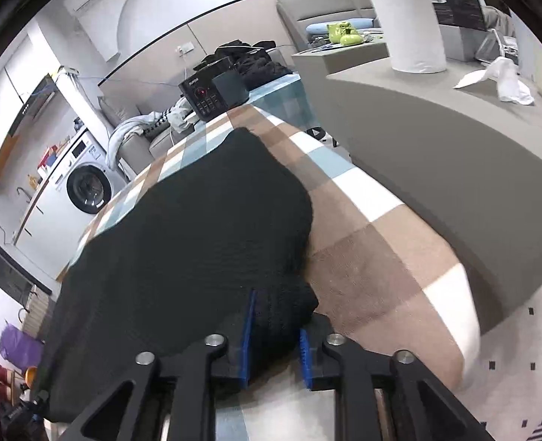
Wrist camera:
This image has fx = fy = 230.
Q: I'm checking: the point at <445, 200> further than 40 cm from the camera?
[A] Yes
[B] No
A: B
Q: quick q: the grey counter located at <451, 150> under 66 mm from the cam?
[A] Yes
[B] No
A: B
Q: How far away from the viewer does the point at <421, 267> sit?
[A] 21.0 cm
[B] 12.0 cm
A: B
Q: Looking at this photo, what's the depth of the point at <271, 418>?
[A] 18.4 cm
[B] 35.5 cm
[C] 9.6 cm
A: C
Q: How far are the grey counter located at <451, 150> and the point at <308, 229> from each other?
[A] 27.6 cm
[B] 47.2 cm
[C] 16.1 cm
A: C
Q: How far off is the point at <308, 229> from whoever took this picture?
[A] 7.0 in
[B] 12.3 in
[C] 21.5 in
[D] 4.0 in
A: A
